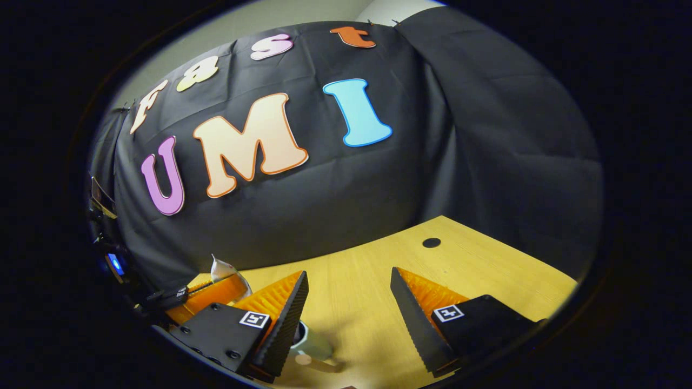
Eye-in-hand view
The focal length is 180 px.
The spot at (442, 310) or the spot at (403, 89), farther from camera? the spot at (403, 89)
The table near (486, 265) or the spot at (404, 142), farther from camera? the spot at (404, 142)
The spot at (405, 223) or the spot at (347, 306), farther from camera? the spot at (405, 223)
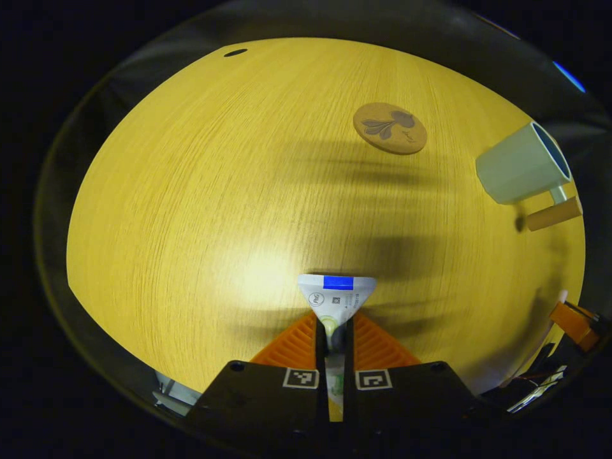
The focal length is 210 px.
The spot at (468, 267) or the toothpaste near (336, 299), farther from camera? the spot at (468, 267)
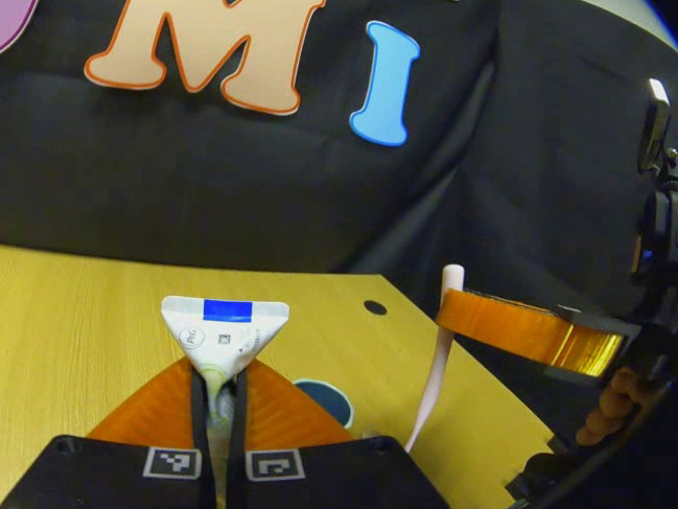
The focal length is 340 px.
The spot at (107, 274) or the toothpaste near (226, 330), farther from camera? the spot at (107, 274)
